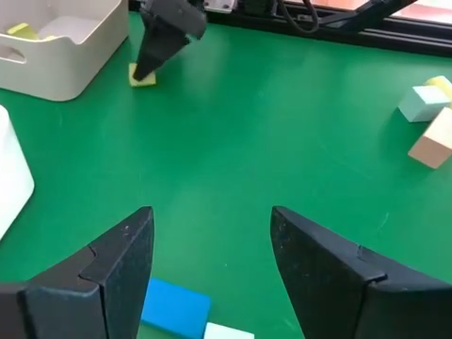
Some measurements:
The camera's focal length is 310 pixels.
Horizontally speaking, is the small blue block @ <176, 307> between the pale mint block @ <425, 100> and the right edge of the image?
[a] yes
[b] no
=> [b]
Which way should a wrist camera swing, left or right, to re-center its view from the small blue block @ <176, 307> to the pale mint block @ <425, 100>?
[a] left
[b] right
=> [b]
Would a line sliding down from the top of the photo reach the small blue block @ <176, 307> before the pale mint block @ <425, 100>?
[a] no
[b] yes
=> [a]
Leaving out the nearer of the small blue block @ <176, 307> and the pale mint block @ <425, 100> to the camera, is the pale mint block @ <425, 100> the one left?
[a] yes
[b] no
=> [a]
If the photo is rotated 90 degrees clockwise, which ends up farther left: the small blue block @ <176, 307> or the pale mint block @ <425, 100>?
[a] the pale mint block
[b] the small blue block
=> [b]
